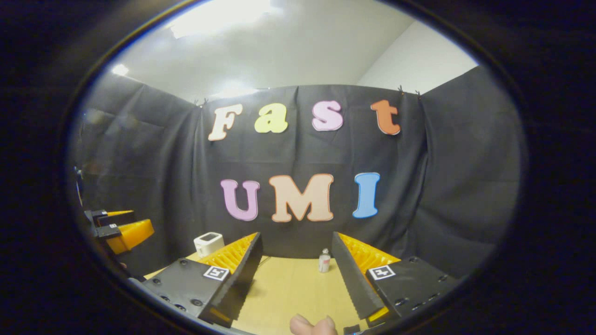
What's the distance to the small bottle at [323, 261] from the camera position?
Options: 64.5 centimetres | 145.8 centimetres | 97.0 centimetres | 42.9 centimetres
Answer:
64.5 centimetres
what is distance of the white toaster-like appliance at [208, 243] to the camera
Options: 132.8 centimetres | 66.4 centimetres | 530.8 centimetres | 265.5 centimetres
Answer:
66.4 centimetres
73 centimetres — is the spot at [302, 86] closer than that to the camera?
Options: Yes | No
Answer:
No
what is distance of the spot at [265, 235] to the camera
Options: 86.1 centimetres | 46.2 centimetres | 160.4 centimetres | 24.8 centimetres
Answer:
86.1 centimetres
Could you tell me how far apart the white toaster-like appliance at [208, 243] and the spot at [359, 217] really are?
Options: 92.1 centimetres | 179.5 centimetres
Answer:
92.1 centimetres
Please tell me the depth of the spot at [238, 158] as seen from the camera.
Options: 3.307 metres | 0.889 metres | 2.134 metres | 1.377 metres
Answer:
0.889 metres
